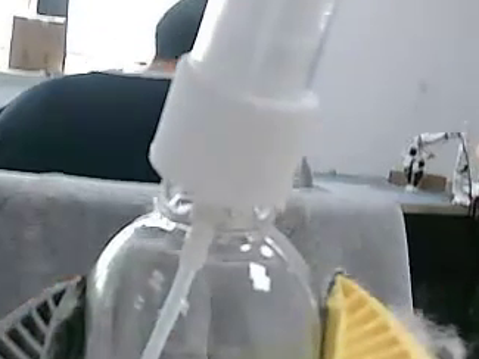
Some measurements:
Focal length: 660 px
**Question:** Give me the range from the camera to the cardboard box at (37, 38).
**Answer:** The camera is 265.8 cm from the cardboard box at (37, 38).

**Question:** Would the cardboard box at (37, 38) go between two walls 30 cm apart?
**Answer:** Yes

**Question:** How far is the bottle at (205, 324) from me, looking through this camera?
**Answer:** It's 10.5 cm away.

